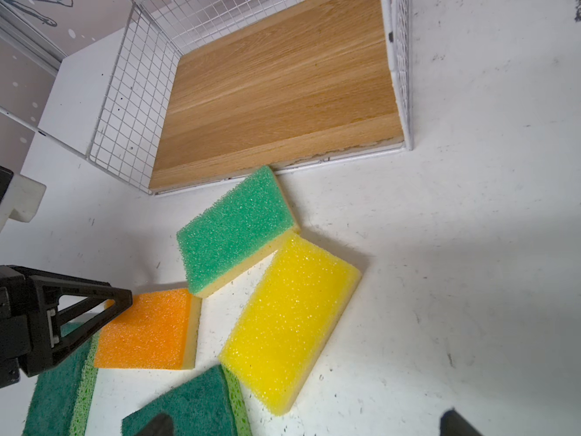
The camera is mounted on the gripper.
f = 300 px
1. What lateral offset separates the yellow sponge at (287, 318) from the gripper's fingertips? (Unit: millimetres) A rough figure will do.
Left 12 mm.
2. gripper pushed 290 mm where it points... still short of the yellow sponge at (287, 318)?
Nope.
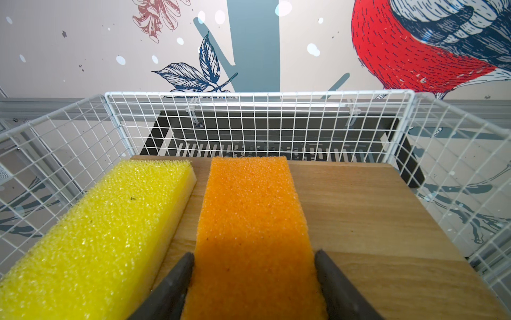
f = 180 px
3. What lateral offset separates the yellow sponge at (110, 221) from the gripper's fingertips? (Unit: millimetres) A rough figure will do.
Left 92 mm.
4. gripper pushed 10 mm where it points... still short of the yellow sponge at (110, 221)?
Yep.
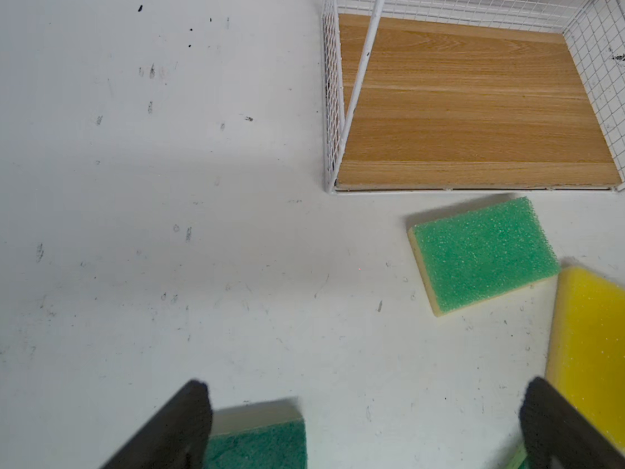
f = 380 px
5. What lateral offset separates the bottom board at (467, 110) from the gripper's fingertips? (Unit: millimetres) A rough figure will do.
Right 110 mm.
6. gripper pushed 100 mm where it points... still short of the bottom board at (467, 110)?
Yep.
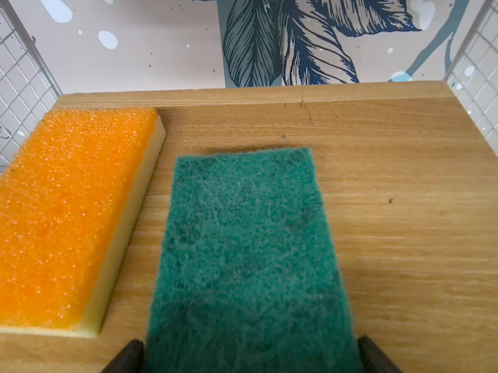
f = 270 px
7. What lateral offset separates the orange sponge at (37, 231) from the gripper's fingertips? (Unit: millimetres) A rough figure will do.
Left 90 mm.
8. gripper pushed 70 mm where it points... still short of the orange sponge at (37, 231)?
Nope.
